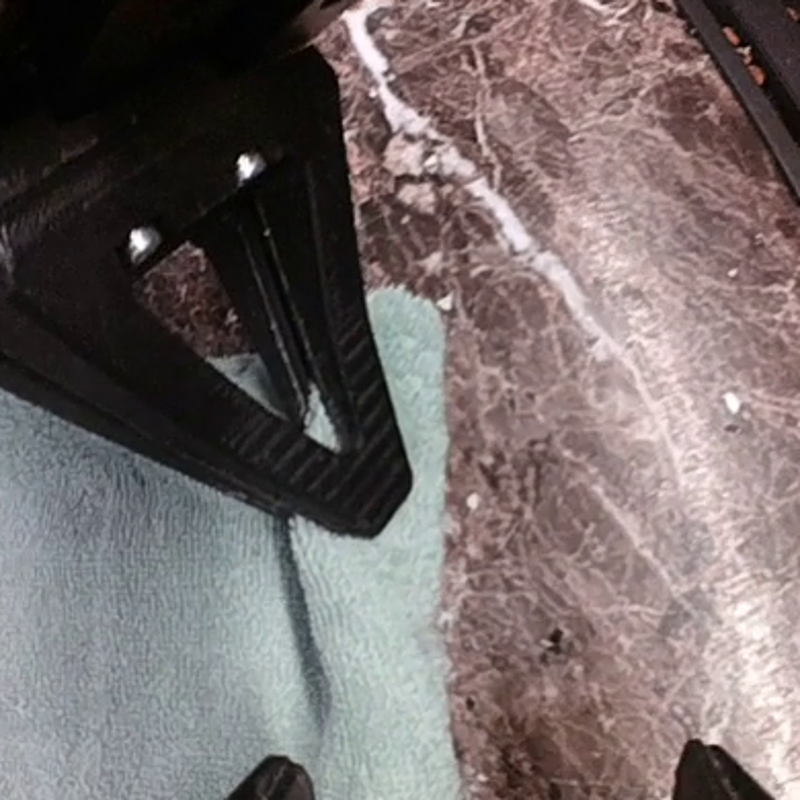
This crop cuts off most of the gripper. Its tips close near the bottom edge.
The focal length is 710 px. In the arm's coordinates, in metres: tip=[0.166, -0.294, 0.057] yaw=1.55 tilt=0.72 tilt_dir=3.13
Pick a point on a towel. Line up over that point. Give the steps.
Towel: at (83, 638)
Going straight down, the gripper lands at: (496, 739)
Error right in the picture ≈ -0.094 m
Error up in the picture ≈ 0.017 m
Picture right, in the arm's axes = (cos(yaw), sin(yaw)) = (cos(1.55), sin(1.55)) = (0.021, 1.000)
Picture up, in the arm's axes = (-sin(yaw), cos(yaw)) = (-1.000, 0.021)
Move = error right × picture right + error up × picture up = -0.094 × (0.021, 1.000) + 0.017 × (-1.000, 0.021) = (-0.019, -0.094) m
New position = tip + move = (0.166, -0.294) + (-0.019, -0.094) = (0.147, -0.388) m
Length of the move = √((-0.019)² + (-0.094)²) = 0.096 m
Lined up before the move (within 0.02 m)? 0.096 ≥ 0.02, so no
